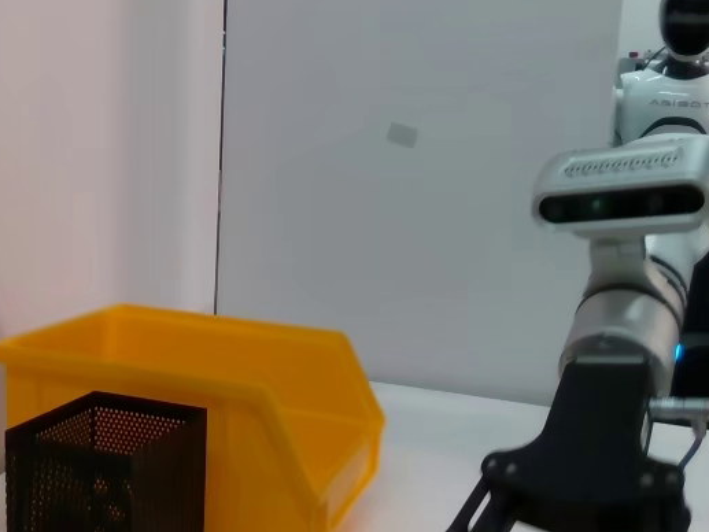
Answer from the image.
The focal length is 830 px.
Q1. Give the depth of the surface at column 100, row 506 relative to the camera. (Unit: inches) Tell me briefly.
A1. Looks like 15.6in.

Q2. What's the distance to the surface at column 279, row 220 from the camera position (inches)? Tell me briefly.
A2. 35.1in or so.

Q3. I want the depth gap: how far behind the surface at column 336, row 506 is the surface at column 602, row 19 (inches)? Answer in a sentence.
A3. It's 11.3in deeper.

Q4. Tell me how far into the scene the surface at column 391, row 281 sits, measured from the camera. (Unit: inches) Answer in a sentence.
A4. It's roughly 34.3in from the lens.

